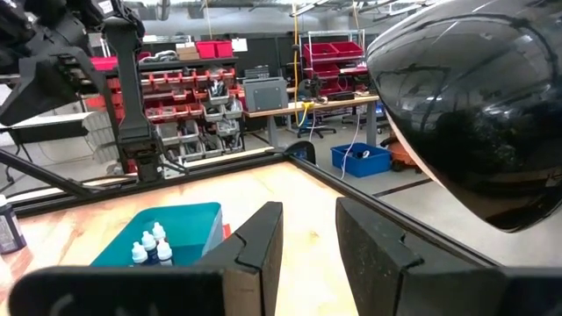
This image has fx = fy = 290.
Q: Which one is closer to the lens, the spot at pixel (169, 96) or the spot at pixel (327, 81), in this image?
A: spot at pixel (169, 96)
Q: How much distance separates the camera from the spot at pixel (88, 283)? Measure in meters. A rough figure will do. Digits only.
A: 0.03
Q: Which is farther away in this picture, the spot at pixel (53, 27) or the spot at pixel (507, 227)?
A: spot at pixel (53, 27)
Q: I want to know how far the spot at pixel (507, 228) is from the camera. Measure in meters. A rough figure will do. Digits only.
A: 0.13
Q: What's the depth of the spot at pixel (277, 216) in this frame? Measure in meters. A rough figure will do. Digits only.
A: 0.09
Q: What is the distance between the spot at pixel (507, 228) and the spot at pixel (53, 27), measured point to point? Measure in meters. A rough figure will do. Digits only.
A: 0.51
